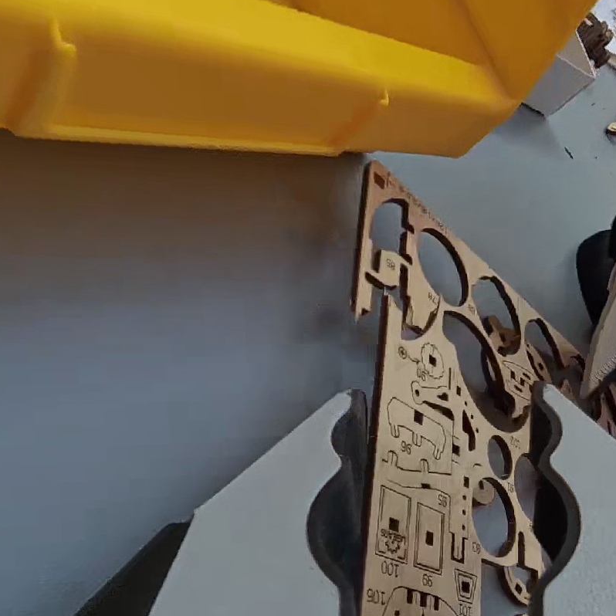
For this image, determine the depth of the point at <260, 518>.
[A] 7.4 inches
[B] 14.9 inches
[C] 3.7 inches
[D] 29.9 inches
C

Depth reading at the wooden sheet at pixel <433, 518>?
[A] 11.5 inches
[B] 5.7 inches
B

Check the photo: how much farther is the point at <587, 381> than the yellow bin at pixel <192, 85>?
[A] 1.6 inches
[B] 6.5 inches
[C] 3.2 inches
A

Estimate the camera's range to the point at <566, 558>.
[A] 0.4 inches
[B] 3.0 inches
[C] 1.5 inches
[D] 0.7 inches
B

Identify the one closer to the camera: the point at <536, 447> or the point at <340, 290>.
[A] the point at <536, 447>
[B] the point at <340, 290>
A

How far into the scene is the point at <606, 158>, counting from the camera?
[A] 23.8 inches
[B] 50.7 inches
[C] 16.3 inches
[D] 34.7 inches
C

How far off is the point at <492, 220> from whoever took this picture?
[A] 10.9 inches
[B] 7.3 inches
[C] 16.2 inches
A

